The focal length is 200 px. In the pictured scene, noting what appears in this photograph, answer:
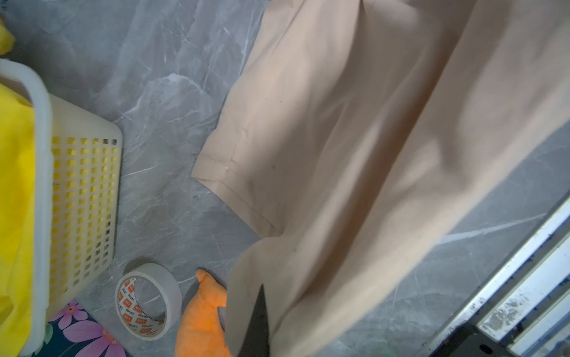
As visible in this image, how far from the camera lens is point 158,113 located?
259mm

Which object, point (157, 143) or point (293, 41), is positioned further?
point (157, 143)

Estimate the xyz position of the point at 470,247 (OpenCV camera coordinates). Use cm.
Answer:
(19.0, 6.0, 19.1)

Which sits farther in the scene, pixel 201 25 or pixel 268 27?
pixel 201 25

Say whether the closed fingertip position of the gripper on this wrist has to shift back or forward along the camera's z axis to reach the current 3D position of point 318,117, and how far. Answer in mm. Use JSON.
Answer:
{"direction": "forward", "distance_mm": 113}

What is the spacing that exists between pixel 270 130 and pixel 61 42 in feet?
1.10

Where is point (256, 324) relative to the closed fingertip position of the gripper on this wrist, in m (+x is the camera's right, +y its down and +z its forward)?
(-0.005, -0.005, -0.026)

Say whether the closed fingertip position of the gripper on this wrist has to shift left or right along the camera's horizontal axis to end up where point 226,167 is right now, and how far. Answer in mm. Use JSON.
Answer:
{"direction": "left", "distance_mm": 56}

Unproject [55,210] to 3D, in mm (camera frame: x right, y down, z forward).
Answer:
(-209, 27, 190)

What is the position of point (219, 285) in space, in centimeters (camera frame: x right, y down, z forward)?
(-6.9, 12.6, 25.5)

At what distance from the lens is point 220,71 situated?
233 mm

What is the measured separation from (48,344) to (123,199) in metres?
0.30

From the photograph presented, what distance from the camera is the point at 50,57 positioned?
29.3 centimetres

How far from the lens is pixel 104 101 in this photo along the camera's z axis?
0.28 m

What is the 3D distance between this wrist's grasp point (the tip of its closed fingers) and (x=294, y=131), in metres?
0.16

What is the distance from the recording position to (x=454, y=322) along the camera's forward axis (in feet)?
0.66

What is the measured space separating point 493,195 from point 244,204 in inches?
9.69

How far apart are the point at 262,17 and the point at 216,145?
140 millimetres

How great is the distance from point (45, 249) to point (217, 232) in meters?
0.15

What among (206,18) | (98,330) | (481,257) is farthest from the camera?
(98,330)

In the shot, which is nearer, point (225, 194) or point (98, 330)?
point (225, 194)

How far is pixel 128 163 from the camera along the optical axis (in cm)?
27.8

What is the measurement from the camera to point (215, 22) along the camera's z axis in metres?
0.23

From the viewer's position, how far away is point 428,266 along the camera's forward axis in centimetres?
20.1

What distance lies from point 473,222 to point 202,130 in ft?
0.98

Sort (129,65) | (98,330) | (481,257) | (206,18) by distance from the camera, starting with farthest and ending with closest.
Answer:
1. (98,330)
2. (129,65)
3. (206,18)
4. (481,257)

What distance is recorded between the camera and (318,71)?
7.99 inches
